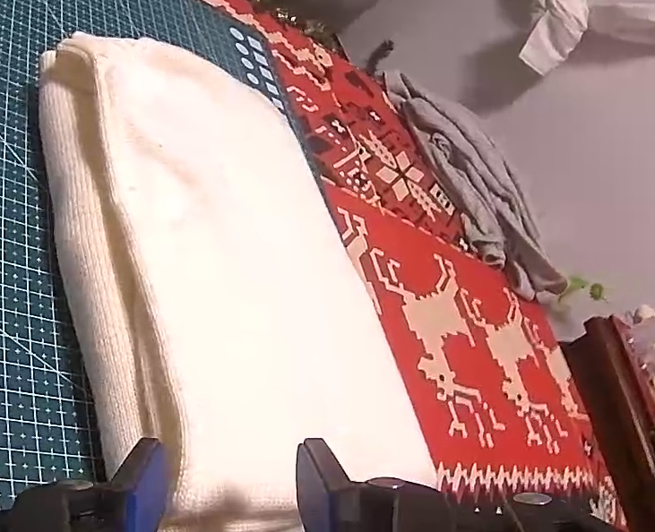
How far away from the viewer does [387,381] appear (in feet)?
0.894

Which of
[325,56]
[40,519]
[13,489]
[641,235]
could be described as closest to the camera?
[40,519]

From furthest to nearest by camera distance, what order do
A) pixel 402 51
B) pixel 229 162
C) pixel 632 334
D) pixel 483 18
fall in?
pixel 402 51 > pixel 483 18 > pixel 632 334 > pixel 229 162

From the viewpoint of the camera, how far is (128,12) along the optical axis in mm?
382

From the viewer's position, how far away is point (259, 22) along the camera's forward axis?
536mm

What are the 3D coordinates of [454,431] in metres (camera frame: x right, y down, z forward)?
(0.079, 0.099, 0.392)

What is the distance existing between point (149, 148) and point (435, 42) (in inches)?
66.42

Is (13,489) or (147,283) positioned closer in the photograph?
(13,489)

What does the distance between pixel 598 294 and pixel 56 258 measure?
123.1cm

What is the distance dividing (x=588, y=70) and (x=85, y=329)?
4.966 feet

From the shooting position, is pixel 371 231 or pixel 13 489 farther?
pixel 371 231

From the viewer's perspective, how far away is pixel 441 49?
1761mm

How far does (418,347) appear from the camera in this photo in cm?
41.4

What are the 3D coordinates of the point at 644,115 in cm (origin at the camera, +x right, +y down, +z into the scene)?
(71.4, -33.8, 134.5)

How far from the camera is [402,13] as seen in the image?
186.4 cm

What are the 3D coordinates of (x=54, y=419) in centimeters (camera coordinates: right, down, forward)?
(-8.7, 4.9, 19.7)

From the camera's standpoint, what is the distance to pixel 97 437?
20.6cm

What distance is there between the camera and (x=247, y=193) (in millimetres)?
267

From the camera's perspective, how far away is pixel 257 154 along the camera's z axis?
0.944 feet

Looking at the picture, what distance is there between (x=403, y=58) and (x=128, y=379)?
179.1 cm

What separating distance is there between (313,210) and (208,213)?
6.9 centimetres

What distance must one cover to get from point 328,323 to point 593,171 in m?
1.320

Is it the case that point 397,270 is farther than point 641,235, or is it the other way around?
point 641,235
